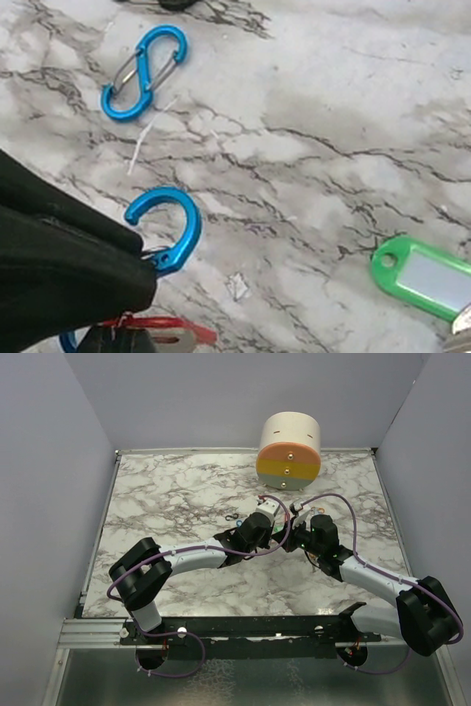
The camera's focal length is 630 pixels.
measured distance pixel (236, 232) to pixel (190, 147) (m): 0.045
3D dist pixel (299, 258) to pixel (93, 87) (m): 0.129
range to pixel (385, 315) (m): 0.239
range to pixel (93, 87) (m): 0.301
pixel (323, 51) distance from lens (m): 0.290
pixel (190, 147) camera range (m): 0.280
pixel (267, 130) depth value (m): 0.278
Euclidean distance pixel (323, 51) to pixel (267, 130) (m): 0.043
